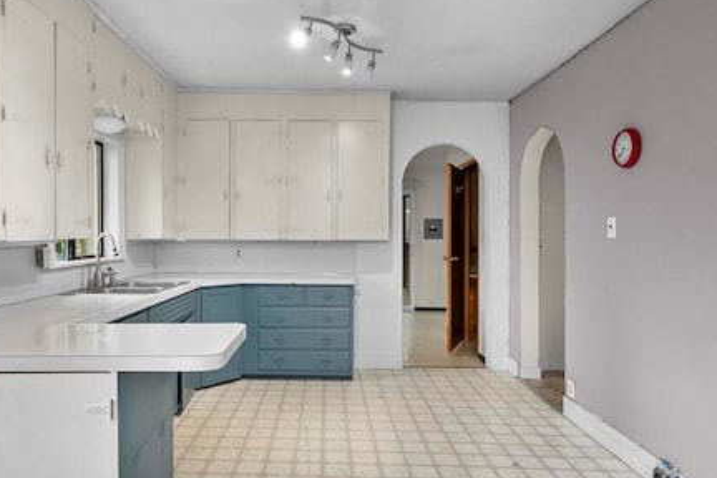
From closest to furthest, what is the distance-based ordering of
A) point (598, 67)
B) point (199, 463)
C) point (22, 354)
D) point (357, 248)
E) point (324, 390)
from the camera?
point (22, 354)
point (199, 463)
point (598, 67)
point (324, 390)
point (357, 248)

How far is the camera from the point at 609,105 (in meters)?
3.53

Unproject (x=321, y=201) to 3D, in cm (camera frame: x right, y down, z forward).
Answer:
(-34, -33, 509)

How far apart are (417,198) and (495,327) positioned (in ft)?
16.8

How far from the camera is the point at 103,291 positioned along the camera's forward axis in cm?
364

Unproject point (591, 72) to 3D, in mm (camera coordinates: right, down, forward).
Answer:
(1492, -1068, 3800)

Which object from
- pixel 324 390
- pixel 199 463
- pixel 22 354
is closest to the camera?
pixel 22 354

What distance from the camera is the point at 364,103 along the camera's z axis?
5.11 metres

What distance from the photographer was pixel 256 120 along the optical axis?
5045mm

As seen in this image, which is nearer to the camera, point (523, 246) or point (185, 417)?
point (185, 417)

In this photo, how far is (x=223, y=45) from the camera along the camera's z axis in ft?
12.7

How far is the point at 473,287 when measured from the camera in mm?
5988

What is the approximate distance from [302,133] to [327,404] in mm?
2366

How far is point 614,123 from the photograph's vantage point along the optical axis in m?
3.46

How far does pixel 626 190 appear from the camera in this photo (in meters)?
3.30

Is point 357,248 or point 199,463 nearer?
point 199,463

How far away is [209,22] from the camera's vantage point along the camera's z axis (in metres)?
3.44

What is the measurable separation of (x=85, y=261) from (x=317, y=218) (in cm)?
204

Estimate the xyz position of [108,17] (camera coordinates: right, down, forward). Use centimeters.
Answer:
(-148, -131, 332)

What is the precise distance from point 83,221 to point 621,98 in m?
3.11

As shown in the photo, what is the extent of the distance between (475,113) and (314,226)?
1879mm

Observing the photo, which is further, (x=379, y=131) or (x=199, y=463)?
(x=379, y=131)

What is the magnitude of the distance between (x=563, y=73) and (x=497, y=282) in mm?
1996
